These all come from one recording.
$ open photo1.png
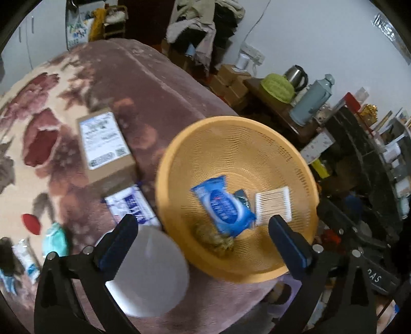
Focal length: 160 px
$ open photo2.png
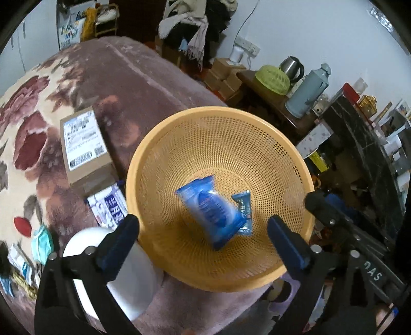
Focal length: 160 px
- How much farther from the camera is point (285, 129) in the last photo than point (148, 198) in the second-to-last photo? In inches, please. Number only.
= 22.2
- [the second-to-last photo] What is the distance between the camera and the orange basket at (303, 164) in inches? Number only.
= 10.4
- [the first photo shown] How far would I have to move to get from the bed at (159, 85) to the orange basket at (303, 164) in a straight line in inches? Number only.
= 17.3
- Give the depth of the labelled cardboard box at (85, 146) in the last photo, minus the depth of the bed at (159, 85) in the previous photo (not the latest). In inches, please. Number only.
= -8.1
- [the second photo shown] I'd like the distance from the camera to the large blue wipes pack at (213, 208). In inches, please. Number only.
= 8.8
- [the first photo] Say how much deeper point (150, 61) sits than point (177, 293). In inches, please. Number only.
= 14.8
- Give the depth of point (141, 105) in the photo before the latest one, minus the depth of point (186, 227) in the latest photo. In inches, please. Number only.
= 4.9
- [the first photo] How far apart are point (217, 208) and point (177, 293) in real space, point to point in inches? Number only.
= 6.4
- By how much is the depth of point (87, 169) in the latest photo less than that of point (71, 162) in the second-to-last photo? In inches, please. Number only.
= 2.6
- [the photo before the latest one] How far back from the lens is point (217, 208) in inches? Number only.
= 10.2
